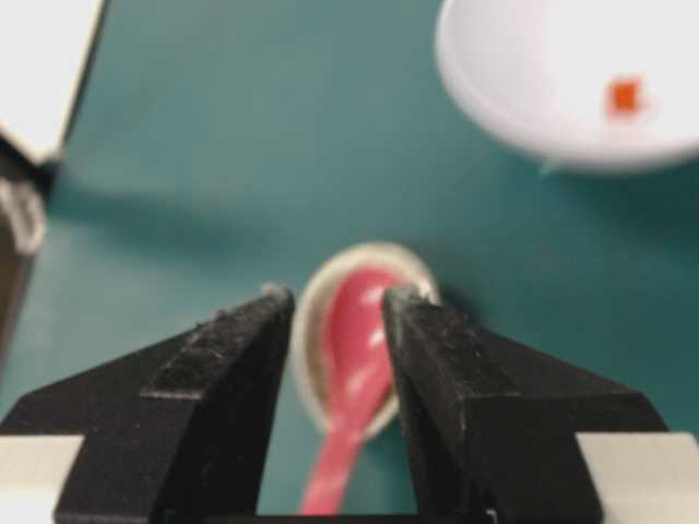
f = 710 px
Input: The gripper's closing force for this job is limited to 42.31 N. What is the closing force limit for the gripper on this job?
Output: The closing force limit is 42.31 N.
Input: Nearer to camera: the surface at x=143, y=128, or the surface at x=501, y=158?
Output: the surface at x=501, y=158
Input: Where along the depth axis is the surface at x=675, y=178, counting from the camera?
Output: approx. 32.2 cm
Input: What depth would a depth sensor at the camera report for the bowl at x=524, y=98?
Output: approx. 34.2 cm
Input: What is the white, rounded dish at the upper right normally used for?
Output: It is normally used for holding or serving food.
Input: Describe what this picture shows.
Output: A blurry view past two dark gripper fingers shows a pink spoon-like object over a small cream-coloured round item on a teal surface, with a white dish at the upper right.
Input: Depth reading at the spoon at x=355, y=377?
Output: approx. 30.3 cm
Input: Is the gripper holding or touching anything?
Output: Nothing clearly; its fingers look open
